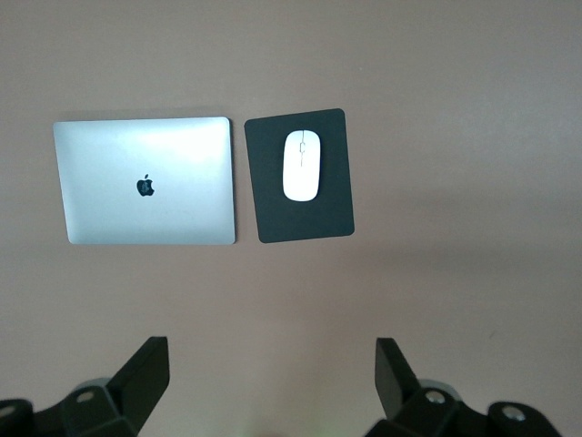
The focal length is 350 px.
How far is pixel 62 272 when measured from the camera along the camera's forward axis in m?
0.646

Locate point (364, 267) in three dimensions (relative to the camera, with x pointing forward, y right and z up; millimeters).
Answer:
(611, 122, -77)

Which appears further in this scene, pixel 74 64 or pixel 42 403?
pixel 42 403

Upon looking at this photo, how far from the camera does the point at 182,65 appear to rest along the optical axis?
56.5 cm

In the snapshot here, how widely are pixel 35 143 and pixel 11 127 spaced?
0.048 metres

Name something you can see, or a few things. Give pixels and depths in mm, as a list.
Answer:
- mouse [302, 166]: 572 mm

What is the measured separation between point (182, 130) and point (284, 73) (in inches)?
7.46

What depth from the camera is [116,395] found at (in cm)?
11.2

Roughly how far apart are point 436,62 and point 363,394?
58.9cm

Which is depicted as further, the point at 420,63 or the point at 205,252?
the point at 205,252

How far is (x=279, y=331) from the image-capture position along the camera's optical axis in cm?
64.3

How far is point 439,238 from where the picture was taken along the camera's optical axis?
59.4 centimetres

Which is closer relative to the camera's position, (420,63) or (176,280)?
(420,63)

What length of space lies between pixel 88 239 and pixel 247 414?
1.458 ft

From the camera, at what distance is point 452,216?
585mm

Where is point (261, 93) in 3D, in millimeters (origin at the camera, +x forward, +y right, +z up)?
(565, -52, 207)

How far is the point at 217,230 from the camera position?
1.986ft

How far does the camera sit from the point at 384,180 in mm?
581
